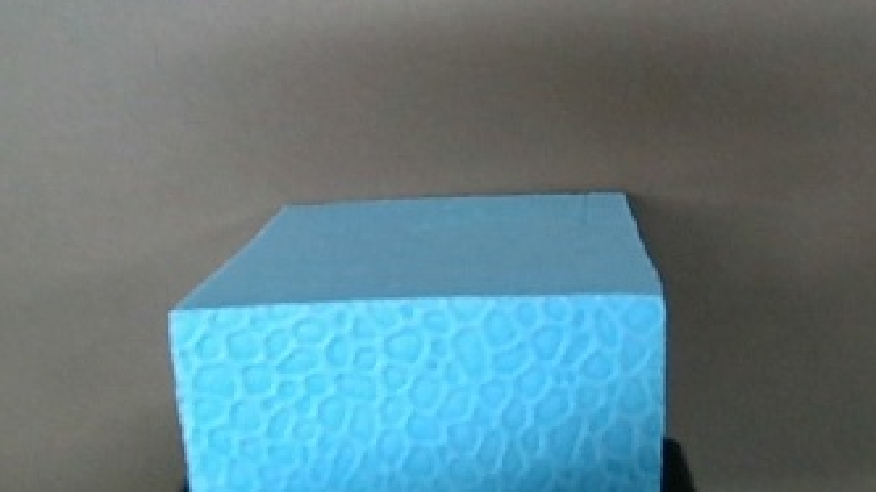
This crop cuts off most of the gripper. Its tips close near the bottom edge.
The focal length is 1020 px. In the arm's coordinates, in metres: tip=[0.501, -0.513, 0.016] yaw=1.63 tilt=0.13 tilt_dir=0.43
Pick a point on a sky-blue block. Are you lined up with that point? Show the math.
Sky-blue block: pixel (424, 380)
Where the gripper would land: (446, 486)
Error right in the image ≈ -0.001 m
Error up in the image ≈ 0.035 m
Image right, in the arm's axes = (cos(yaw), sin(yaw)) = (cos(1.63), sin(1.63)) = (-0.059, 0.998)
Image up, in the arm's axes = (-sin(yaw), cos(yaw)) = (-0.998, -0.059)
Move = error right · image right + error up · image up = -0.001 · (-0.059, 0.998) + 0.035 · (-0.998, -0.059) = (-0.035, -0.003) m
New position = tip + move = (0.501, -0.513) + (-0.035, -0.003) = (0.466, -0.516) m
Distance to move = √((-0.035)² + (-0.003)²) = 0.035 m
Lined up (within 0.02 m)? 0.035 ≥ 0.02, so no
